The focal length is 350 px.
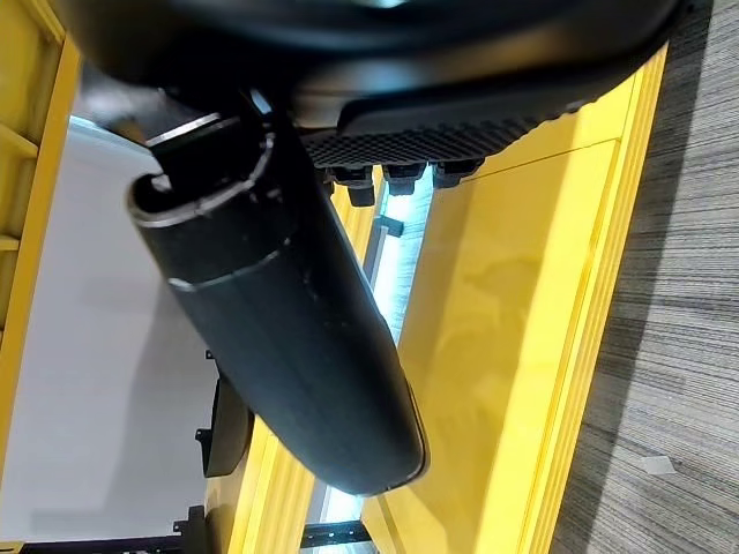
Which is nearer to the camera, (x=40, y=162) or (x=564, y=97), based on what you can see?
(x=564, y=97)

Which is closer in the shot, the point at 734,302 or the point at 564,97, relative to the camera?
the point at 564,97

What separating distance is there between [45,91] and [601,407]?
1.013 m

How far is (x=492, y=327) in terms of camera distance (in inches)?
22.95

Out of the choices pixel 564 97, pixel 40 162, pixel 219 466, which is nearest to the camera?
pixel 564 97

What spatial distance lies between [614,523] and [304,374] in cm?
69.3

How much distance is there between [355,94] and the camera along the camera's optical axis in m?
0.056

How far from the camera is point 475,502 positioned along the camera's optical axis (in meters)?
0.535

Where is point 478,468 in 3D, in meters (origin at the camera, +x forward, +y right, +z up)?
(0.543, 0.173, -0.284)

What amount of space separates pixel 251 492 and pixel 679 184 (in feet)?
2.343

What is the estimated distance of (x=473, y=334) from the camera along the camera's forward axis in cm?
62.3

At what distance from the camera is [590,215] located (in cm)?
46.2

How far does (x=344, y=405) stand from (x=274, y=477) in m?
0.291

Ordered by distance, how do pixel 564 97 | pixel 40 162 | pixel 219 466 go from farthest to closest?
pixel 40 162 → pixel 219 466 → pixel 564 97

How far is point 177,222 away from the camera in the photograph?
52 millimetres

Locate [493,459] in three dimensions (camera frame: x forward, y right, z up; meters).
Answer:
(0.518, 0.187, -0.259)

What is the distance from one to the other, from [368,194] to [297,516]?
1.051 ft

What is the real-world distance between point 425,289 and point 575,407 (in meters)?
0.423

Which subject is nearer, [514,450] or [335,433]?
[335,433]

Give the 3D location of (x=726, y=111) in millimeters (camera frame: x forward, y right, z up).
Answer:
(485, 512, 250)

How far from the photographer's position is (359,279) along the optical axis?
0.235 feet

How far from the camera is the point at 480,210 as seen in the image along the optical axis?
68.2 centimetres

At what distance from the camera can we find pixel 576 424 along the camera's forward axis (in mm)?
433
